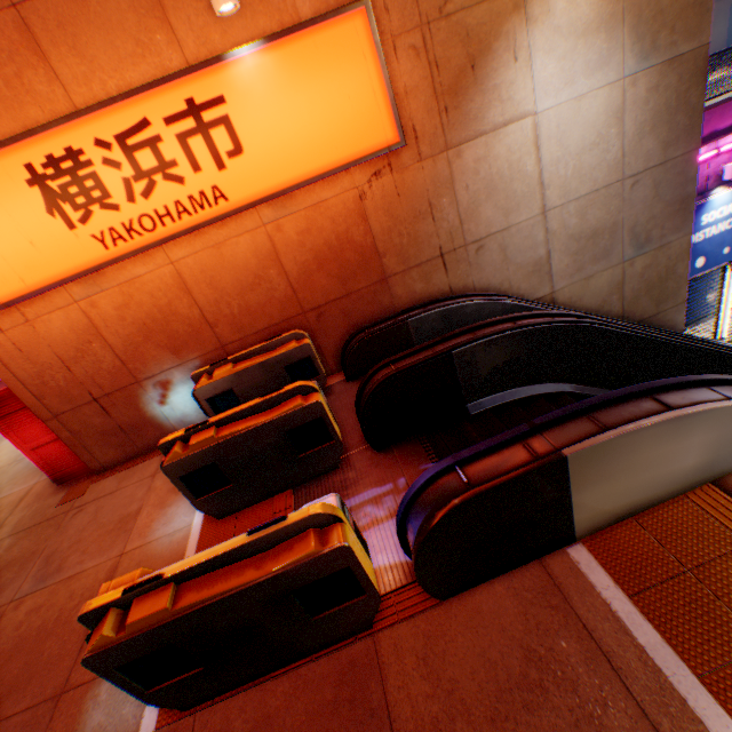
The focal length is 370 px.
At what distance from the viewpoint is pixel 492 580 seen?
2.99 m

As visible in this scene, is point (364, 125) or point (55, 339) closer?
point (364, 125)

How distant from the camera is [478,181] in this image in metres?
5.91

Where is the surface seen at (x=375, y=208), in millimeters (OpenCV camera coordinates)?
(153, -2474, 5758)

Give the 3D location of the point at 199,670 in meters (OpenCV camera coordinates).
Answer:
(-1.26, 2.31, 2.78)

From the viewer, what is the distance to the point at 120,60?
4.43 metres

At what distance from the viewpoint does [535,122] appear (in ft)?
18.7

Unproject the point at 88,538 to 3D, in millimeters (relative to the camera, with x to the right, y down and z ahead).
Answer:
(-3984, 2473, 5258)

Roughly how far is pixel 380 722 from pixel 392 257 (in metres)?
5.61

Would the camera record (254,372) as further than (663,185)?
No

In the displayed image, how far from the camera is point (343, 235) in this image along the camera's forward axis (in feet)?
19.1

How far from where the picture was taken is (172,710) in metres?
2.98

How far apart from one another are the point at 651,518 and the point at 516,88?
5.91 metres

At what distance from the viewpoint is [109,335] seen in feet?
18.9

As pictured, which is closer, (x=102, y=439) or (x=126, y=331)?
(x=126, y=331)

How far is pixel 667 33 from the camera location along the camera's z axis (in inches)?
219

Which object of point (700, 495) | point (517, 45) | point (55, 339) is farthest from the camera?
point (55, 339)

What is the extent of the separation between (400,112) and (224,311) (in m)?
3.99

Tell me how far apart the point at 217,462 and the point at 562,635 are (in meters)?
3.63

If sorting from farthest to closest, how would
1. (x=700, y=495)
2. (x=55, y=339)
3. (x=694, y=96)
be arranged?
(x=694, y=96) → (x=55, y=339) → (x=700, y=495)

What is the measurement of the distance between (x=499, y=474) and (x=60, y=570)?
5.86 metres

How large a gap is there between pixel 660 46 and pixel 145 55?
7.37 metres

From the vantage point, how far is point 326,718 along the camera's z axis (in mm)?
2607
